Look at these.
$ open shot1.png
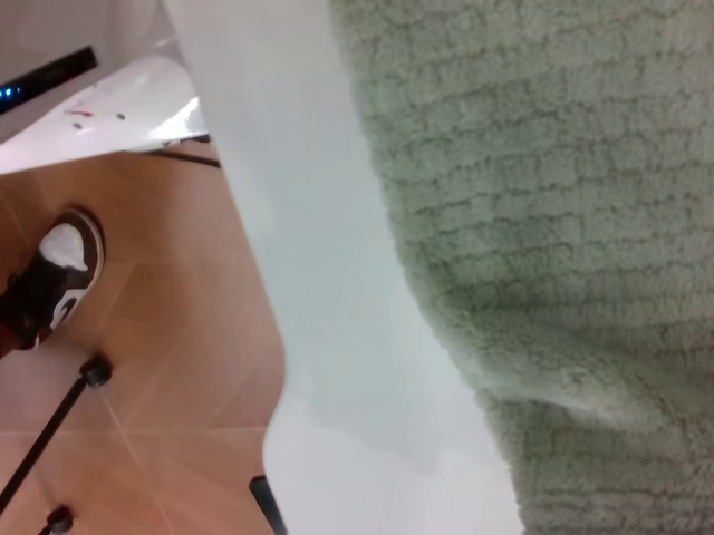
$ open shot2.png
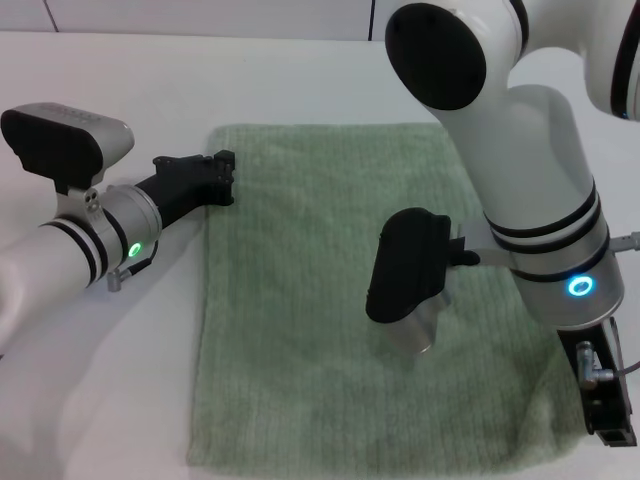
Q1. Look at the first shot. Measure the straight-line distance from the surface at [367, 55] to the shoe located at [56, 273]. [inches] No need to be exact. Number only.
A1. 44

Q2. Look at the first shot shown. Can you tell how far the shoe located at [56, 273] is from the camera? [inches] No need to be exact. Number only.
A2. 45

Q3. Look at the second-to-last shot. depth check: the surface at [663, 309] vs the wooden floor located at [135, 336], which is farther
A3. wooden floor located at [135, 336]

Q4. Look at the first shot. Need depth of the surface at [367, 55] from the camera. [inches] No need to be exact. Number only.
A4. 6

